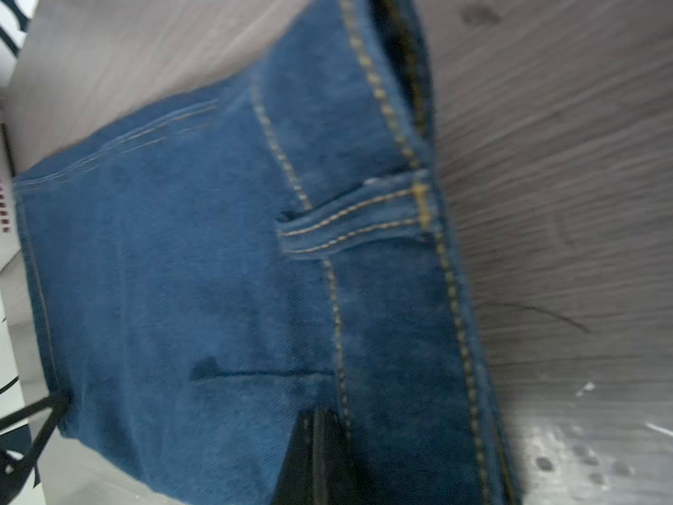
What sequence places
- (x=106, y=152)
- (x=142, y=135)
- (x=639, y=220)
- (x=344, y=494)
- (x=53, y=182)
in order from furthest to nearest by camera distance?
(x=53, y=182) > (x=106, y=152) > (x=142, y=135) > (x=639, y=220) > (x=344, y=494)

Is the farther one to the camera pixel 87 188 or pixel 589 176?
pixel 87 188

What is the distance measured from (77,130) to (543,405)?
0.368 meters

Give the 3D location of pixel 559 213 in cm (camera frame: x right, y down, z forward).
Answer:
(6.6, -1.1, 9.3)

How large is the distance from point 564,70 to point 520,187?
1.23 inches

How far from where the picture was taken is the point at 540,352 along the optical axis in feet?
0.324

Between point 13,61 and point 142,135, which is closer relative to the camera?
point 142,135

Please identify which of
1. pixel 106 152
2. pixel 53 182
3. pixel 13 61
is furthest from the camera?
pixel 13 61

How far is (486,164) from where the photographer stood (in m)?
0.100

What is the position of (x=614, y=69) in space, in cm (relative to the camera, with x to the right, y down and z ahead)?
(7.3, -4.5, 8.4)

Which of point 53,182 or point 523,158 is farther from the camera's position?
point 53,182

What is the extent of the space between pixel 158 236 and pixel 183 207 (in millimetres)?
27

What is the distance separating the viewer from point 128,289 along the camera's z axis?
0.574 ft

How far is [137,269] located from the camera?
168 mm

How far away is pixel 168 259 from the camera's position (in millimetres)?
149

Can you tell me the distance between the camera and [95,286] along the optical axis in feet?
0.687

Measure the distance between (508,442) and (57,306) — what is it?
388 mm

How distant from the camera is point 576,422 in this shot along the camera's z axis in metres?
0.096

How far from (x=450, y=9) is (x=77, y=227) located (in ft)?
0.928

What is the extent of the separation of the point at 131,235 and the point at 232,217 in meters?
0.098

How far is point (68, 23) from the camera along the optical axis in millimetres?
249

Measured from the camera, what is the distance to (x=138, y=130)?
0.175m

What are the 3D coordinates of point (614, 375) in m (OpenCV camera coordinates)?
(0.079, 0.033, 0.090)
